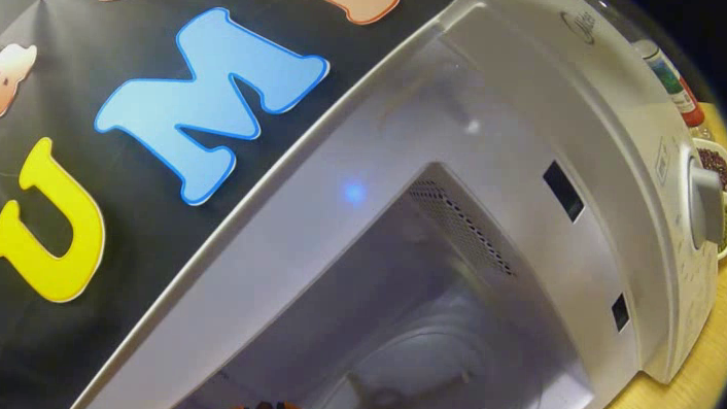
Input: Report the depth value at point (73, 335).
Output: Roughly 15.7 in.
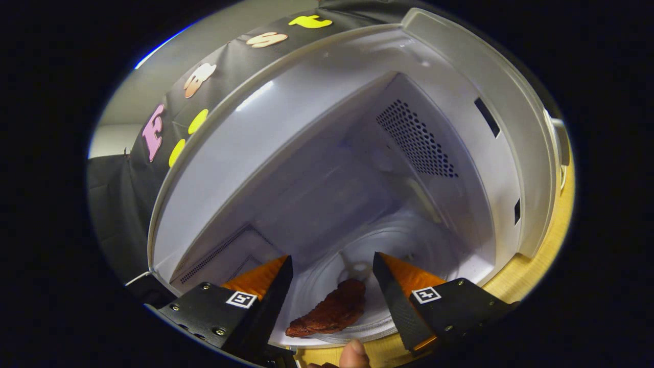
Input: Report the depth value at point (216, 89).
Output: Roughly 16.9 in.
